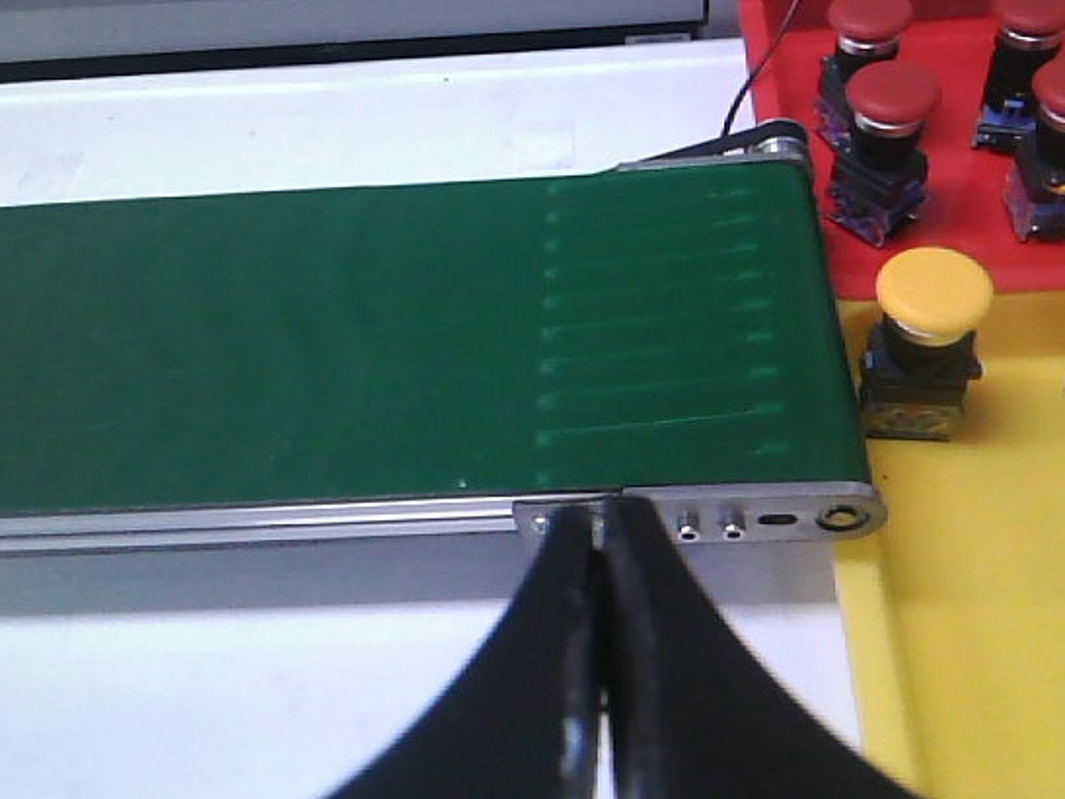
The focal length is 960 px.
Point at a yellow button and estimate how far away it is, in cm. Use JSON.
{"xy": [935, 289], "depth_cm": 32.3}
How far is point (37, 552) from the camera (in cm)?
31.8
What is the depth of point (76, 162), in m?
0.54
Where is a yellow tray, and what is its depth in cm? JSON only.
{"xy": [1034, 605], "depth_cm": 32.6}
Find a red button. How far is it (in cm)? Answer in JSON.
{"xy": [865, 14], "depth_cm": 43.2}
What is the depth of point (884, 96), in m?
0.39
